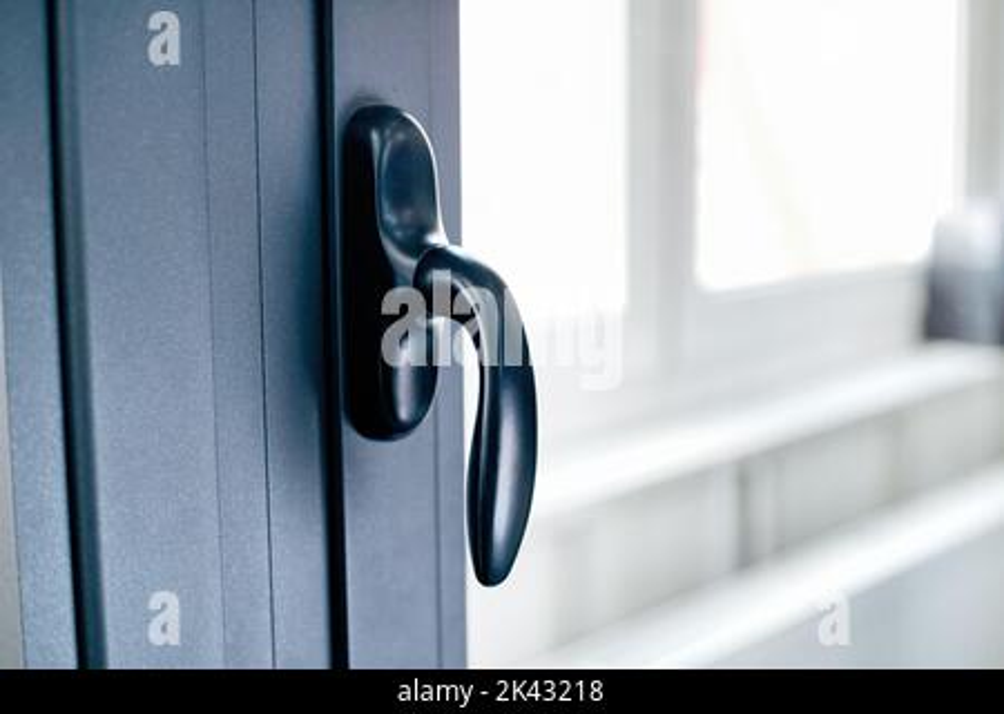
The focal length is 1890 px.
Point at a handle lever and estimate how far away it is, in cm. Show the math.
Location: (411, 349)
Opposite edges: (358, 112), (509, 567)
Span in pixels = √((509 - 358)² + (567 - 112)²) = 479 px
Actual span ≈ 18.0 cm
Distance = focal length × actual span / span in pixels = 1890 × 18.0 / 479 = 71.0 cm
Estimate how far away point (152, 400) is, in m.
0.657
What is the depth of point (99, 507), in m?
0.647
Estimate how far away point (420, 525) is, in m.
0.760
